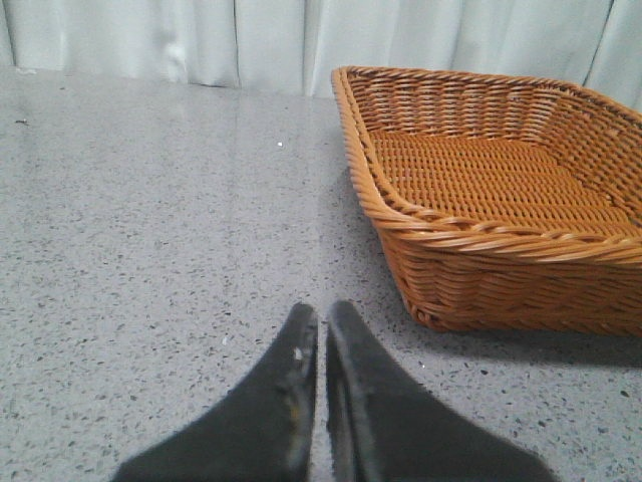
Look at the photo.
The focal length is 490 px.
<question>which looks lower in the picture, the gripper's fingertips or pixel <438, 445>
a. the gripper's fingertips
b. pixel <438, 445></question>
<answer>b. pixel <438, 445></answer>
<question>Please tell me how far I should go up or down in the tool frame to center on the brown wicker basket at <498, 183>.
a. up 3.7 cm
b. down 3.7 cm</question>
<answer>b. down 3.7 cm</answer>
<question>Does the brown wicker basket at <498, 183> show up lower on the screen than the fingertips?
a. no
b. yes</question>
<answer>a. no</answer>
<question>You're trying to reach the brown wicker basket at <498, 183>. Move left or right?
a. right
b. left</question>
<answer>a. right</answer>
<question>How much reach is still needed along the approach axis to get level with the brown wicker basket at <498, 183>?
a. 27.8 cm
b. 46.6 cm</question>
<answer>a. 27.8 cm</answer>
